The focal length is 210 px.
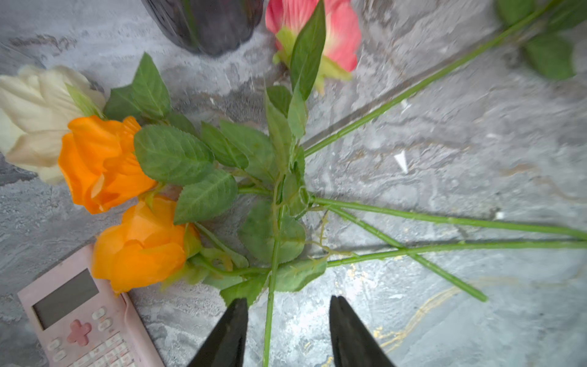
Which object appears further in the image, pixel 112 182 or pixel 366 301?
pixel 366 301

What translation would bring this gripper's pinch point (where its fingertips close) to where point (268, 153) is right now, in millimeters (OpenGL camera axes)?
(-14, 73, -47)

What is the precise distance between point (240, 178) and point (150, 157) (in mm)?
71

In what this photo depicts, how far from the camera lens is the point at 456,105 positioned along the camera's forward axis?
0.606ft

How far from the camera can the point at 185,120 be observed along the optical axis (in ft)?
0.525

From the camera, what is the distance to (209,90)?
0.642 feet

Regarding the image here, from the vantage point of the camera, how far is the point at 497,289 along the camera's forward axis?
0.575 ft

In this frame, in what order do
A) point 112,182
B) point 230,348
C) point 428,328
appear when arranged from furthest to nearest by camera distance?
point 428,328, point 112,182, point 230,348

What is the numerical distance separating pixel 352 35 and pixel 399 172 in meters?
0.113

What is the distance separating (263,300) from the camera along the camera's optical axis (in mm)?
182

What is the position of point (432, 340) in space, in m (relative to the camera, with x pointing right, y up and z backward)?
(0.124, -0.122, -0.175)

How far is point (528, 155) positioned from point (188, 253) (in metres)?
0.295

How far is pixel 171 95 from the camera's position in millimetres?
198

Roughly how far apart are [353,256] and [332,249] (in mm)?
19

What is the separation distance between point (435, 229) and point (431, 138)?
3.00 inches

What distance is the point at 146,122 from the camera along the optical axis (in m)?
0.162

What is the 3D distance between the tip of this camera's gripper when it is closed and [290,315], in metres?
0.102

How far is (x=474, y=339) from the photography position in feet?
0.571

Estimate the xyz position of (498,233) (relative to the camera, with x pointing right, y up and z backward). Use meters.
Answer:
(0.182, -0.037, -0.177)

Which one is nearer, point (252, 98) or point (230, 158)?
point (230, 158)

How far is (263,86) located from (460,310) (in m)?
0.255

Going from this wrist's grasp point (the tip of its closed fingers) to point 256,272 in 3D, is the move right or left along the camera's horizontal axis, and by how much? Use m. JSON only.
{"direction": "left", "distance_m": 0.025}

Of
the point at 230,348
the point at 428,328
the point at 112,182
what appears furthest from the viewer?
the point at 428,328

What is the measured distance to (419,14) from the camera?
191 mm

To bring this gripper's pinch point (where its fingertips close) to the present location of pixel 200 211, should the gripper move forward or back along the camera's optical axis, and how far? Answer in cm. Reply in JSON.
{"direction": "forward", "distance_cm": 5.5}

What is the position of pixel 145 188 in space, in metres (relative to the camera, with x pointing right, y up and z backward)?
(-0.107, -0.001, -0.154)

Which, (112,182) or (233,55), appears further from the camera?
(233,55)
